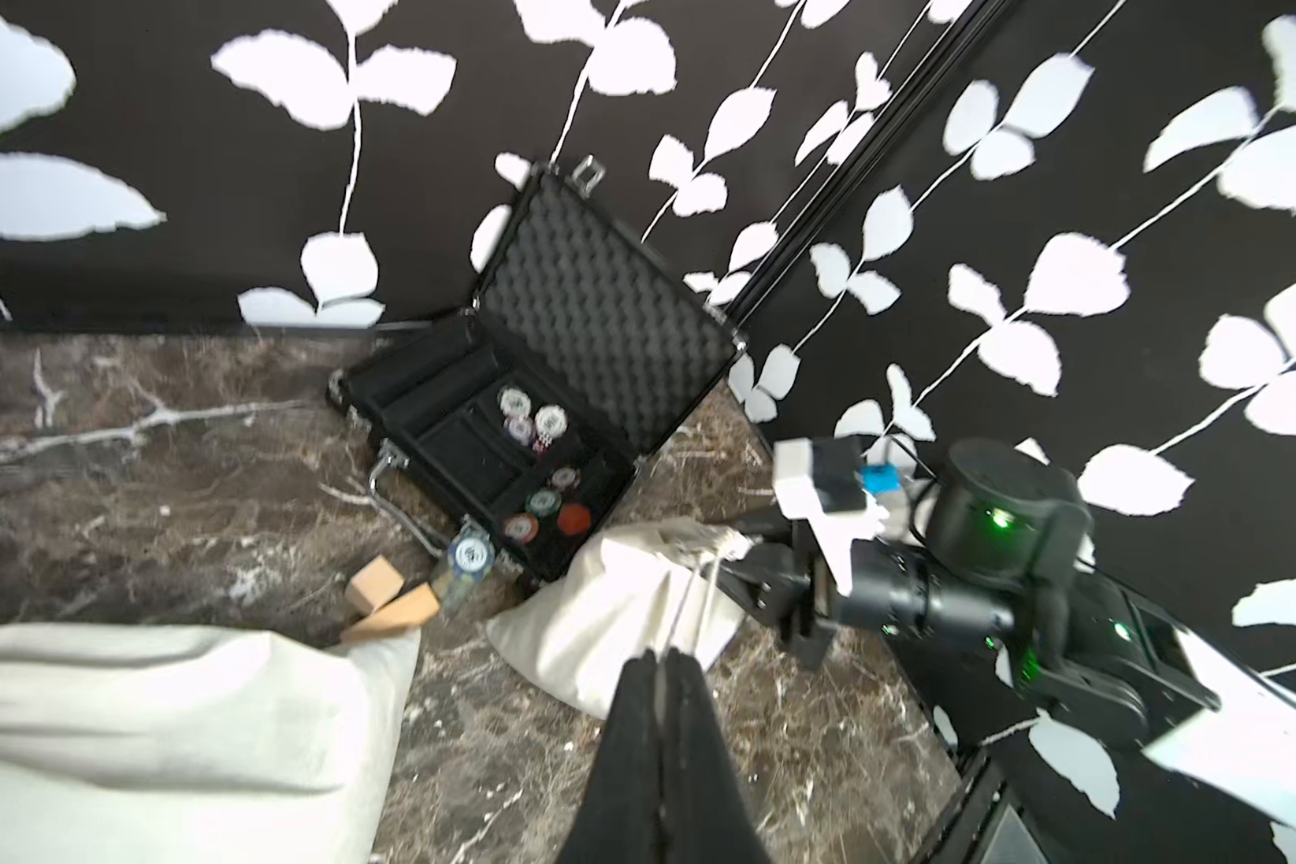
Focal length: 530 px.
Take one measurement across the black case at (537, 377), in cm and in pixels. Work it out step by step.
Real size ≈ 32.3 cm
Edge pixels: (431, 495), (650, 254)
Apparent size = √((650 - 431)² + (495 - 254)²) = 326 px
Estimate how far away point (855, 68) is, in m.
0.709
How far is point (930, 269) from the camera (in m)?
0.784
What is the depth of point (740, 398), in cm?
105.5
